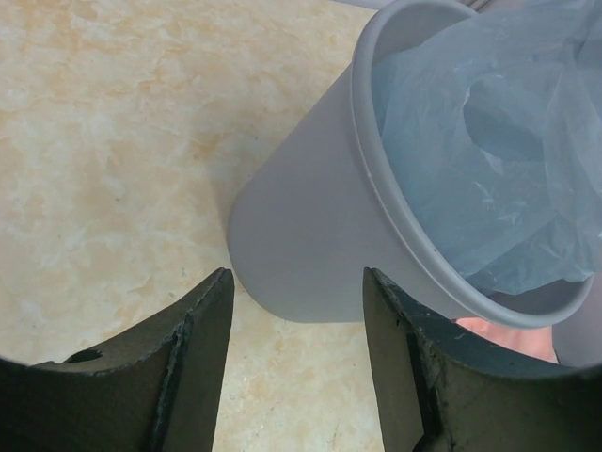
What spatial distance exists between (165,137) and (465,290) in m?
0.357

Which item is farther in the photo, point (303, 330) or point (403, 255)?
point (303, 330)

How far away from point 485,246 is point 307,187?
125mm

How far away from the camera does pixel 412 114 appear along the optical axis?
10.04 inches

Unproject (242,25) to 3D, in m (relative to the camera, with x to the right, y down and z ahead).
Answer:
(-0.081, -0.276, 0.558)

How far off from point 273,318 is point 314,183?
22.0cm

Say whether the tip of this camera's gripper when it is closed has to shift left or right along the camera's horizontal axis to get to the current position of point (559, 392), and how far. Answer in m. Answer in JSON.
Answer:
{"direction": "right", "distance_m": 0.028}

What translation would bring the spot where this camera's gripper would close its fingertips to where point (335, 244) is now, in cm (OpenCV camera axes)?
(2.5, -0.6, 13.7)

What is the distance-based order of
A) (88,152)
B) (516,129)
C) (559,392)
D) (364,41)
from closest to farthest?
(559,392) → (516,129) → (364,41) → (88,152)

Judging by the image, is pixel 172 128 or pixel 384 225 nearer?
pixel 384 225

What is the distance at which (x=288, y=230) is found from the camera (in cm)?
33.2

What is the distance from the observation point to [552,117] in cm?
20.9

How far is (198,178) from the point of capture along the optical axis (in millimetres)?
457

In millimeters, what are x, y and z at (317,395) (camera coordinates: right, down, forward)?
(18, 191, 455)

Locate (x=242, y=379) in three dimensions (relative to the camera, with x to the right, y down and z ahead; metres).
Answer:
(-0.061, 0.158, 0.418)

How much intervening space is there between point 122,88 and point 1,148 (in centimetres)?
13.6

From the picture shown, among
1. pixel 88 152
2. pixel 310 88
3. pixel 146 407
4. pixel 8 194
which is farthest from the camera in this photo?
pixel 310 88

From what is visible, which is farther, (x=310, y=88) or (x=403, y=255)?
(x=310, y=88)

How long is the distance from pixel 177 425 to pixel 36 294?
0.335 m

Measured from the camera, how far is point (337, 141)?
254 millimetres

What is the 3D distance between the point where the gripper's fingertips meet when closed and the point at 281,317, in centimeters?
31.8

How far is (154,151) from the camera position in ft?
1.442

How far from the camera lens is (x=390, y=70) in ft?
0.900

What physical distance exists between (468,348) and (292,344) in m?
0.399

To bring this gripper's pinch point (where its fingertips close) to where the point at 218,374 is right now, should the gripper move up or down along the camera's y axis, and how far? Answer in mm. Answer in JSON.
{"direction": "down", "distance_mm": 25}

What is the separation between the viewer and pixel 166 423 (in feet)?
0.244

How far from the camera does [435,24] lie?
31.5cm
